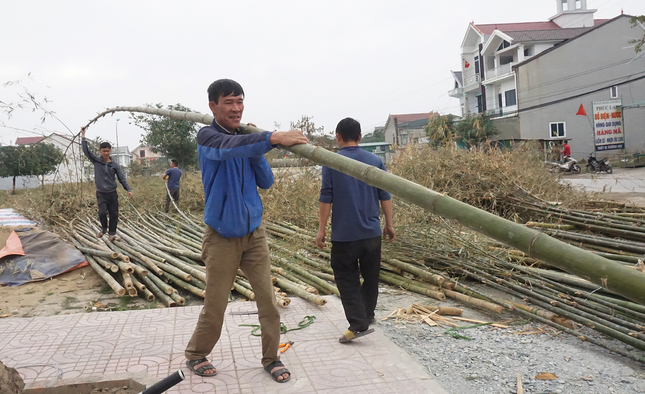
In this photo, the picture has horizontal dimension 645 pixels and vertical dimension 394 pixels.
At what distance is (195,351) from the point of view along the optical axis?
2.82 meters

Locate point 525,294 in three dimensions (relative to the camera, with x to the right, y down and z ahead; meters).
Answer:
(1.74, 0.83, 3.99)

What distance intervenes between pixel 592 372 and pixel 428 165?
5.91 m

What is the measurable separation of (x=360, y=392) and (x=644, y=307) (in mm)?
2181

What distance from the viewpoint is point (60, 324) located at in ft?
12.4

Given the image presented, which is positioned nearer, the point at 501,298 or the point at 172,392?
the point at 172,392

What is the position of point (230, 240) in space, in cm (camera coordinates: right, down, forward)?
(-54, 25, 273)

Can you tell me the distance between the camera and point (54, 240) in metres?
6.35

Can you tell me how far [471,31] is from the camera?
35.4m

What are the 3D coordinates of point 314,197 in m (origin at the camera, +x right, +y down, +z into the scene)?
(-0.14, 0.02, 8.86)

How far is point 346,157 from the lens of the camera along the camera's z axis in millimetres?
2008

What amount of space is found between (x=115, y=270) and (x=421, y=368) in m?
3.89

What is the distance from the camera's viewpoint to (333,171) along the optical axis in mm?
3455

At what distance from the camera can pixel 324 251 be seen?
5.90 meters

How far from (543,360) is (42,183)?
790cm

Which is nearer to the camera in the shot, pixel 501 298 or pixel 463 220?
pixel 463 220

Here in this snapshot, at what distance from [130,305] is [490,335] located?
3.42 m

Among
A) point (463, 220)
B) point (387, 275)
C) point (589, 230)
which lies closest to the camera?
point (463, 220)

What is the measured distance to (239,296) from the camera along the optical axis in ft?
15.7

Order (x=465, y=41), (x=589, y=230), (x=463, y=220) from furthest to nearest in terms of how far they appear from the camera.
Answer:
(x=465, y=41) > (x=589, y=230) > (x=463, y=220)

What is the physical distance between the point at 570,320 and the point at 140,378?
305 centimetres

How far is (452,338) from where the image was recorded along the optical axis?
3.42 m

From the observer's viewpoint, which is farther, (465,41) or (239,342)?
(465,41)
